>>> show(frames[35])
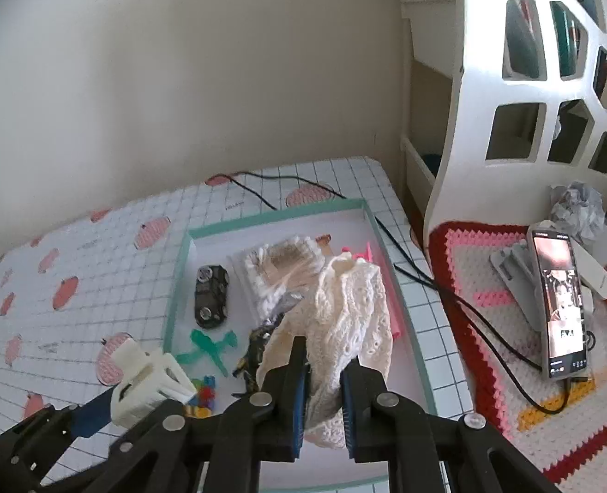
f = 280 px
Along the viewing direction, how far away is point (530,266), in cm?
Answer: 25.8
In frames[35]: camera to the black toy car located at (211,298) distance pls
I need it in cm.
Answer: 28.3
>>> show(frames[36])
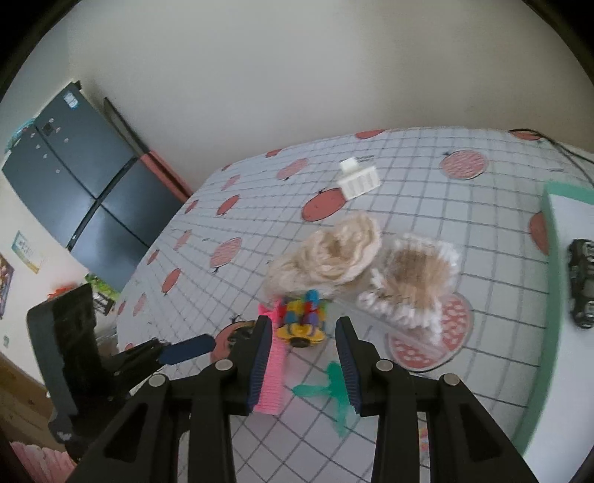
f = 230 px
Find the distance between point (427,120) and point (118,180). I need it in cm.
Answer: 138.2
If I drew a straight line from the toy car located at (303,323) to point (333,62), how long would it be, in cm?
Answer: 47.6
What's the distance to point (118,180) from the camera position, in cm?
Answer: 91.3
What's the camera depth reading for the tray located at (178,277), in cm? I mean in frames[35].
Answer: 31.0
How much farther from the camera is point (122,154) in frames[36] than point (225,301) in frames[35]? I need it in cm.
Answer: 59.2
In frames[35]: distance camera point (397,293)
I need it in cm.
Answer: 25.8
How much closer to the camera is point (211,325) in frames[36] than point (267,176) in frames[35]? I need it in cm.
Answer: 19.6
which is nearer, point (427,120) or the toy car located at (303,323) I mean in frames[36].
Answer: toy car located at (303,323)
